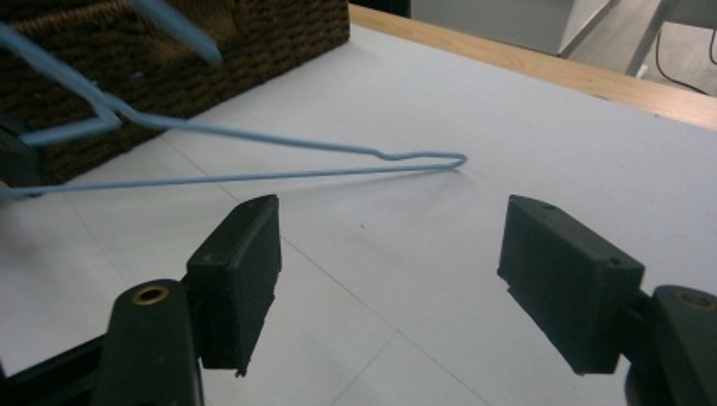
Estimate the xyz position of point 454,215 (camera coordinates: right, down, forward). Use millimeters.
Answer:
(67, 9, 257)

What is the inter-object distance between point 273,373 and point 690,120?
1.358 feet

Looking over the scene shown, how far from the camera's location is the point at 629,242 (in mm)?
232

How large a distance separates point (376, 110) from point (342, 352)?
23.0 centimetres

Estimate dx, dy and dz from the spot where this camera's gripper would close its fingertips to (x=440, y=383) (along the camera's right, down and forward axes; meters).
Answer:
(0.033, 0.084, 0.071)

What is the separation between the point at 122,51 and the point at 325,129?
175mm

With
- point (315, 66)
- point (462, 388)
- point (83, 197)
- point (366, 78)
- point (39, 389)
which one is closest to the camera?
point (39, 389)

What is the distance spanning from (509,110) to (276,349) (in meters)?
0.282

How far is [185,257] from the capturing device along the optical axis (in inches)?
9.79

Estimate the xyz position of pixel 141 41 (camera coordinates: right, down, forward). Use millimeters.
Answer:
(-178, -132, 300)

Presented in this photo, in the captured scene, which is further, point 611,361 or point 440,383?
point 440,383

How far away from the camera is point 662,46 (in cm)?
163.5

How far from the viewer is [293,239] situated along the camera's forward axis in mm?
253

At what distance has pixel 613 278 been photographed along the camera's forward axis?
0.228ft

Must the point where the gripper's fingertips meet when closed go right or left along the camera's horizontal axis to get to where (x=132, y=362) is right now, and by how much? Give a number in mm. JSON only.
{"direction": "left", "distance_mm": 42}

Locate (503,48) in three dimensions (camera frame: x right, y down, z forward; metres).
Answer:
(0.183, -0.195, 0.462)

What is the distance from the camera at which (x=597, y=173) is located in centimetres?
27.5

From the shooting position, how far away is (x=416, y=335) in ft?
0.661

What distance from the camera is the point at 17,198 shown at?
0.986 ft

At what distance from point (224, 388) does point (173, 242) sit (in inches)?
4.52

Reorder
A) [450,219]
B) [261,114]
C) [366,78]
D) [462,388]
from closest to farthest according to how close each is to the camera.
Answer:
1. [462,388]
2. [450,219]
3. [261,114]
4. [366,78]

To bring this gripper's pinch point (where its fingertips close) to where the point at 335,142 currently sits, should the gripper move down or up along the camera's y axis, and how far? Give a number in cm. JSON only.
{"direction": "up", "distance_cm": 5.9}

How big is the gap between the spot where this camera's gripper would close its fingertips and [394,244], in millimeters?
135

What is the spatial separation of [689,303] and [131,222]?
0.311m

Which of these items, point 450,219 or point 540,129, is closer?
point 450,219

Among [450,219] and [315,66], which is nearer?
[450,219]

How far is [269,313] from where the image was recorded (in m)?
0.216
